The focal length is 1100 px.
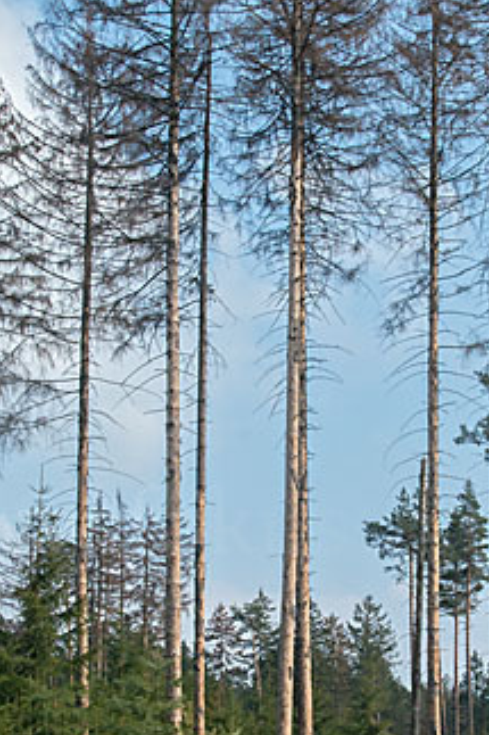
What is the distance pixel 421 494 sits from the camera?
18599mm

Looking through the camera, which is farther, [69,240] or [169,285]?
[69,240]

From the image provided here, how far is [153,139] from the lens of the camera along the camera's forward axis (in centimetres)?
1733

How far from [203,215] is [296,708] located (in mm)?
8649

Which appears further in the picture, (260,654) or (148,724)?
(260,654)

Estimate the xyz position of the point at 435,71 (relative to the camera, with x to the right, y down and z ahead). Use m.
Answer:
(3.13, -4.83, 17.85)

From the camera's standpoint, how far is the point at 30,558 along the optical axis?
56.0 feet

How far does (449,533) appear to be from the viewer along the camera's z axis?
41.0 metres

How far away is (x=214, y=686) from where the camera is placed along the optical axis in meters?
19.7

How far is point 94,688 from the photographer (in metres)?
11.9

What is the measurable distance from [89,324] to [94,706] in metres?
10.3

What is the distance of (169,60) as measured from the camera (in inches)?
681

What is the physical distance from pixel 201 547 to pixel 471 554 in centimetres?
2520

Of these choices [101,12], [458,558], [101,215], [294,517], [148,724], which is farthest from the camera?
[458,558]

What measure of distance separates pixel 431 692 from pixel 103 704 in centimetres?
691

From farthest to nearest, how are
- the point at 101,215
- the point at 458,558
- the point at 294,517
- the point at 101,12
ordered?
1. the point at 458,558
2. the point at 101,215
3. the point at 101,12
4. the point at 294,517

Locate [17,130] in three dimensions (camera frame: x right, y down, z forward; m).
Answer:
(-4.58, -4.78, 22.70)

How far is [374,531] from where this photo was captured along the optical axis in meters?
38.5

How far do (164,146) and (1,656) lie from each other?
26.3 ft

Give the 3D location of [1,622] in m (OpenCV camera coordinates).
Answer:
(-3.66, 3.85, 16.81)

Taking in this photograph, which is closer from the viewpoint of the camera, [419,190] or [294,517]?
[294,517]

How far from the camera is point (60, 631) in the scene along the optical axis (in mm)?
16611

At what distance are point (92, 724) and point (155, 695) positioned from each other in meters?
0.96
